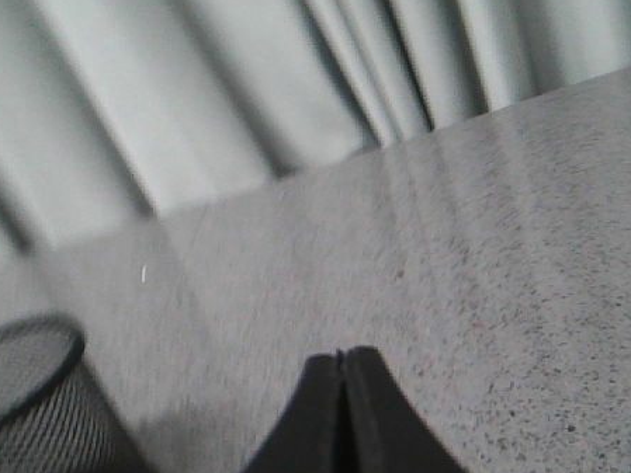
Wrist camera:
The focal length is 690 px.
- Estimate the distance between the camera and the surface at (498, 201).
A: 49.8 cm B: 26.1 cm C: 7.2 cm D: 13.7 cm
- A
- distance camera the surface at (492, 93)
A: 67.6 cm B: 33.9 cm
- A
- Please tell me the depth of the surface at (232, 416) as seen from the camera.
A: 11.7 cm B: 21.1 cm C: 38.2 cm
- C
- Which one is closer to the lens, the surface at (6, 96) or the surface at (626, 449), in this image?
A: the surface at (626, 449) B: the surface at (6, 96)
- A
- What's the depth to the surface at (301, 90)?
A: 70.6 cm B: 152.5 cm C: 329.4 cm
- A
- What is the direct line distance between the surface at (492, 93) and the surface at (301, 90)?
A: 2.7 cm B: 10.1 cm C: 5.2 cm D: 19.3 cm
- D
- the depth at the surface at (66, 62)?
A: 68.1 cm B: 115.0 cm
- A
